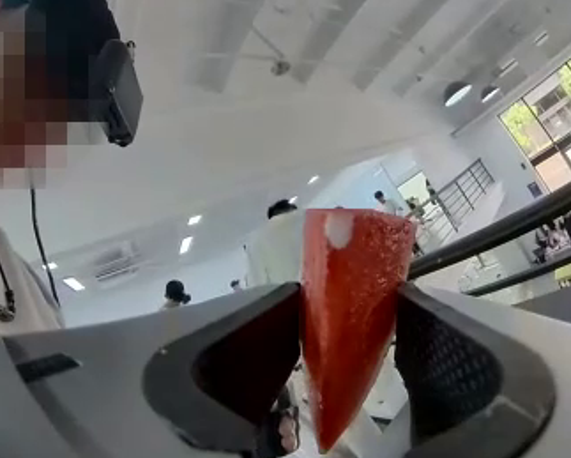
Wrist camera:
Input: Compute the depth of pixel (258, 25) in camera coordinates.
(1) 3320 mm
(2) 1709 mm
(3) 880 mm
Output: (2)
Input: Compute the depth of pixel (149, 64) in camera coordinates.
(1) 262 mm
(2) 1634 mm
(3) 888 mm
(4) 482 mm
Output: (2)
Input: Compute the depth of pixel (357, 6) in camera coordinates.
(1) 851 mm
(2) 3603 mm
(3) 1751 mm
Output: (3)
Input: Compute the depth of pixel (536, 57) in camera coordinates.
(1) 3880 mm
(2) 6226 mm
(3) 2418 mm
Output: (3)
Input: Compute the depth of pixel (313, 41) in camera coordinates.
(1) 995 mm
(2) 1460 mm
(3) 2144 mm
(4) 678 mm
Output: (3)
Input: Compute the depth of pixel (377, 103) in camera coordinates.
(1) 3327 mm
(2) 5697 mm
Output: (1)
